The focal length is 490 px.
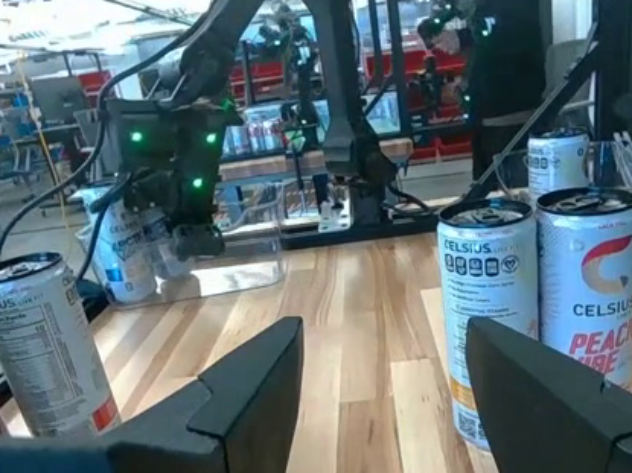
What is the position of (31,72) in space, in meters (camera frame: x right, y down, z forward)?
(-2.211, -1.279, 4.018)

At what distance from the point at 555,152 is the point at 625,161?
0.276m

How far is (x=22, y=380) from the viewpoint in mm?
330

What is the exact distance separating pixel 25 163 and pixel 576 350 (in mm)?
4511

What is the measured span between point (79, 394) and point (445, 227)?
10.65 inches

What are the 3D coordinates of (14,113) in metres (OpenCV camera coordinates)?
(-2.318, -0.949, 3.975)

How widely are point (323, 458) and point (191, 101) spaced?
393mm

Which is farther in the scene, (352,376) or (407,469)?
(352,376)

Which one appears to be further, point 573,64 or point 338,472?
point 573,64

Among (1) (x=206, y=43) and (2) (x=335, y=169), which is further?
(2) (x=335, y=169)

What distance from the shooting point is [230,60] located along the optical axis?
571 millimetres

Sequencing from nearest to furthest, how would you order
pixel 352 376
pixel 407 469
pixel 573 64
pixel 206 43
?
pixel 407 469
pixel 352 376
pixel 206 43
pixel 573 64

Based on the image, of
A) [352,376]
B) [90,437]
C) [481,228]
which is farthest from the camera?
[352,376]

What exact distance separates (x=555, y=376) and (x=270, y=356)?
0.046 metres

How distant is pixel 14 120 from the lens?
397.6cm

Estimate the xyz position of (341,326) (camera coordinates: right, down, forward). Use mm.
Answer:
(28, 95, 515)

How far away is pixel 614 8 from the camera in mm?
604

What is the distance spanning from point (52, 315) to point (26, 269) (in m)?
0.034

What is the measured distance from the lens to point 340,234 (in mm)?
776

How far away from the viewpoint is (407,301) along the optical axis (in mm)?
540

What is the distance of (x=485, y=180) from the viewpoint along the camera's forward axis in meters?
0.737

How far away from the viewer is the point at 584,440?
0.198 feet

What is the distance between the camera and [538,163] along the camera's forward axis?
477 mm
